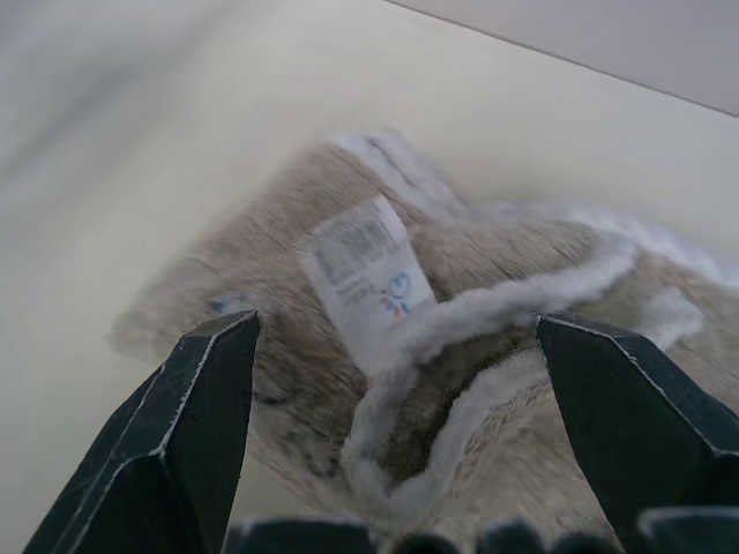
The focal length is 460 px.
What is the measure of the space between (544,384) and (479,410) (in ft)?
0.05

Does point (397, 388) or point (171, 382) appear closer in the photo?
point (171, 382)

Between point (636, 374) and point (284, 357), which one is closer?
point (636, 374)

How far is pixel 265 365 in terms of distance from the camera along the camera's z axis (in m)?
0.11

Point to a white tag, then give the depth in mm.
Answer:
(363, 271), 117 mm

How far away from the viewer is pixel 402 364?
101mm

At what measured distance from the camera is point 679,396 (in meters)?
0.06

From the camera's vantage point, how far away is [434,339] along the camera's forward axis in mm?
102

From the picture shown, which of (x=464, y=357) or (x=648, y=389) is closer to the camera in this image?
(x=648, y=389)

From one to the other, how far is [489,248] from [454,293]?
1.6 centimetres

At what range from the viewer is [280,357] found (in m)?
0.11

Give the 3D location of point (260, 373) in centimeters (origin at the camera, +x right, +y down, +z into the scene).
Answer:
(-2.5, 2.3, 11.0)

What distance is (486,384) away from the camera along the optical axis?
0.10 meters

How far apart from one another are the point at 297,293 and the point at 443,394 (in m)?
0.04

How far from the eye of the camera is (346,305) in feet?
0.37

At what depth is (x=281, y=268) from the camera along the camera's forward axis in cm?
12.4

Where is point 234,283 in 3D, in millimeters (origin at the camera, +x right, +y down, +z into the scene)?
(-36, 2, 126)

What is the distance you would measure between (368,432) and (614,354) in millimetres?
53
